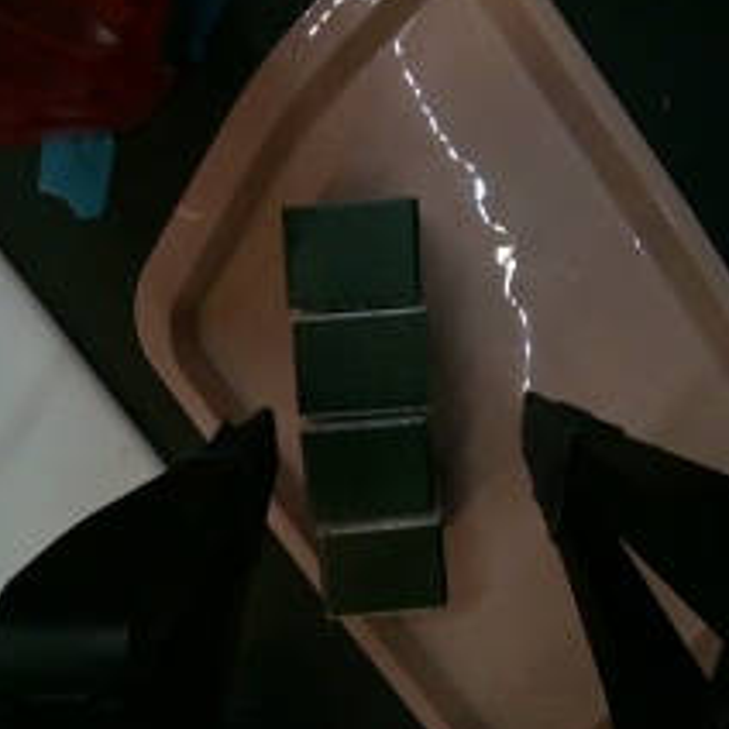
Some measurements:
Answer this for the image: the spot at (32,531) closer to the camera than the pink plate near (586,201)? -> No
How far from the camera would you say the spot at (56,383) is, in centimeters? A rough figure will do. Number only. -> 20
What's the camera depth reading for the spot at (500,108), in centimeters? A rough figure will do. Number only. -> 17
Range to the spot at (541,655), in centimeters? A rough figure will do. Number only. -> 19
